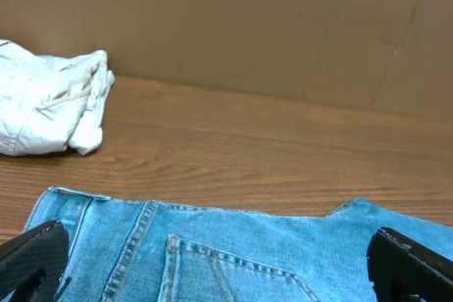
Prompt: From where the fingers are now, what move reaches the pocket at (210,276)? Give all three directions. Use mm. Format: JSON Count left and down and forward as positive.
Response: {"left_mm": 9, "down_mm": 149, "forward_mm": 107}

Prompt: How far must I translate sideways so my jaws align with the jeans at (157,251) in mm? Format: JSON Count left as positive.
Response: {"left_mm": 54}

Prompt: Along the tool's pointing axis, how far past the tip is the jeans at (157,251) in mm? Format: JSON
Response: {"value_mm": 124}

